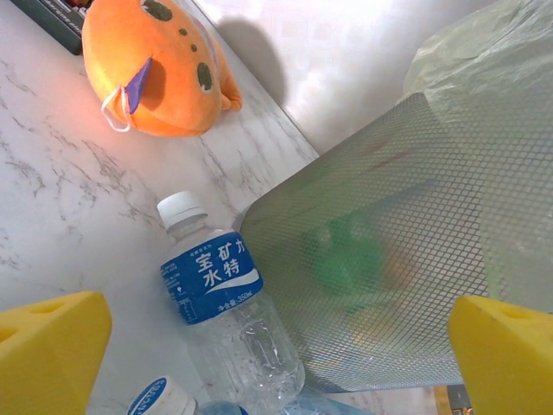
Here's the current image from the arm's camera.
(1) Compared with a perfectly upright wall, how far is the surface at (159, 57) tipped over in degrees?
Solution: 59
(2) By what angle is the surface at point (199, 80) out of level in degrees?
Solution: 27
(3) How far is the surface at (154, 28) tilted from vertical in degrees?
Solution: 71
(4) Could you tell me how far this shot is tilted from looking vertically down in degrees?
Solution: 59
